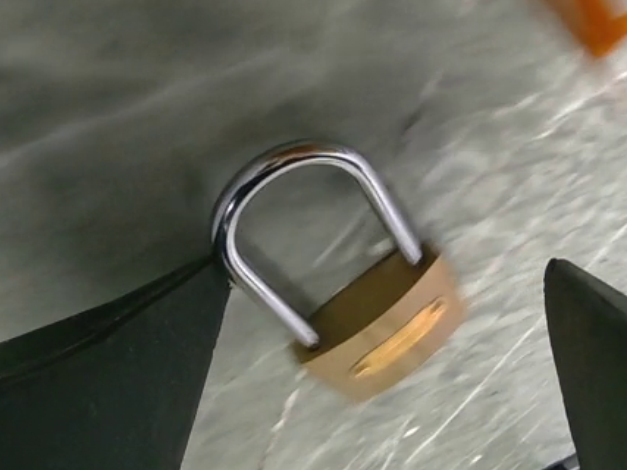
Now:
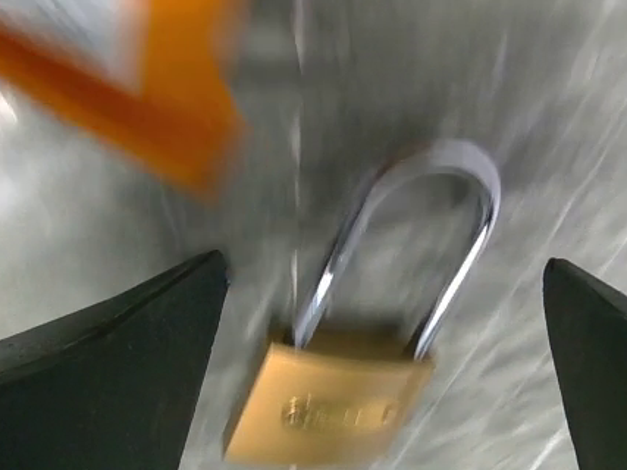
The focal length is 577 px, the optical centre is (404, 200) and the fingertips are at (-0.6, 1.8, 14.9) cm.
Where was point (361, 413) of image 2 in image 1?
[406, 333]
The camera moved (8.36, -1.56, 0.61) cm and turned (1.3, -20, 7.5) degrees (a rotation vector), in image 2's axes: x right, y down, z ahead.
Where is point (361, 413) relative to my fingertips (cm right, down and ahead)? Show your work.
In image 1: (406, 333)
Lens distortion: small
With the camera's turn undone = (406, 333) rotated by (-1.3, 20, -7.5) degrees = (637, 342)
Disparity in x = 637 − 361 = 276 px
Pixels from centre = 637 − 404 = 233 px
Depth = (focal length × move right − pixels from centre × move ahead) ÷ disparity = (577 × 8.36 − 233 × 0.61) ÷ 276 = (4823.72 − 142.13) ÷ 276 = 4681.59 ÷ 276 = 17.0 cm
Right of the camera = (x − centre x) × depth ÷ focal length = (361 − 404) × 17.0 ÷ 577 = -1.3 cm
Down from the camera = (y − centre y) × depth ÷ focal length = (413 − 200) × 17.0 ÷ 577 = 6.3 cm
Offset = (right, down, depth) − fingertips = (-1.3, 6.3, 17.0) − (-0.6, 1.8, 14.9) = (-0.7, 4.5, 2.1) cm
Between the fingers? no
